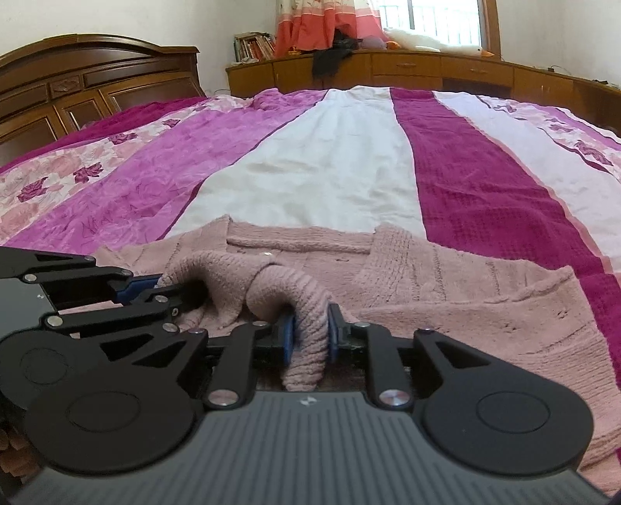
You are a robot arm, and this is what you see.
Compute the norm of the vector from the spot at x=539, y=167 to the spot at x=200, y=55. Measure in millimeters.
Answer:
I get 2180 mm.
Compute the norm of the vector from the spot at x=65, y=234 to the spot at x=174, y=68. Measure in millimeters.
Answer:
I get 1552 mm.
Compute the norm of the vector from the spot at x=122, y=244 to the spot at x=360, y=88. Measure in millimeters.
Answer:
I get 1135 mm.
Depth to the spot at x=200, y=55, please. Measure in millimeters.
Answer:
Close to 1693 mm.
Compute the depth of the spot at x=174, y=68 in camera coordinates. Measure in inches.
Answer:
Its depth is about 54 in.
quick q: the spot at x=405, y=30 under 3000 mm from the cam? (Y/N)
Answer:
Y.
